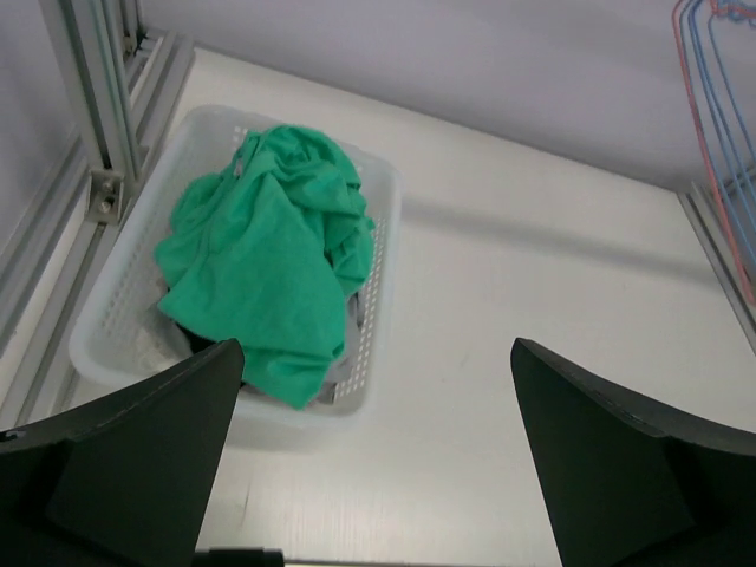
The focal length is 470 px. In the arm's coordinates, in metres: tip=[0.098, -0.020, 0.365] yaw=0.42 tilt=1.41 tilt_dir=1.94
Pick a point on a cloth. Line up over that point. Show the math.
Cloth: pixel (266, 253)
Where the gripper would land: (272, 483)
Offset right in the picture ≈ -0.038 m
Offset up in the picture ≈ 0.152 m
Picture right, in the arm's axes = (cos(yaw), sin(yaw)) = (cos(0.42), sin(0.42)) = (0.913, 0.408)
Picture up, in the arm's axes = (-sin(yaw), cos(yaw)) = (-0.408, 0.913)
Move = offset right × picture right + offset up × picture up = -0.038 × (0.913, 0.408) + 0.152 × (-0.408, 0.913) = (-0.097, 0.123) m
Goal = tip + move = (0.098, -0.020) + (-0.097, 0.123) = (0.001, 0.103) m
Distance to move = √((-0.097)² + 0.123²) = 0.157 m
Already lined up (within 0.02 m)? 0.157 ≥ 0.02, so no
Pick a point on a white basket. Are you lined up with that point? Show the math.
White basket: pixel (124, 341)
Where the gripper would land: (272, 483)
Offset right in the picture ≈ -0.155 m
Offset up in the picture ≈ 0.112 m
Picture right, in the arm's axes = (cos(yaw), sin(yaw)) = (cos(0.42), sin(0.42)) = (0.913, 0.408)
Picture up, in the arm's axes = (-sin(yaw), cos(yaw)) = (-0.408, 0.913)
Move = offset right × picture right + offset up × picture up = -0.155 × (0.913, 0.408) + 0.112 × (-0.408, 0.913) = (-0.187, 0.039) m
Goal = tip + move = (0.098, -0.020) + (-0.187, 0.039) = (-0.089, 0.019) m
Distance to move = √((-0.187)² + 0.039²) = 0.191 m
Lined up (within 0.02 m)? 0.191 ≥ 0.02, so no
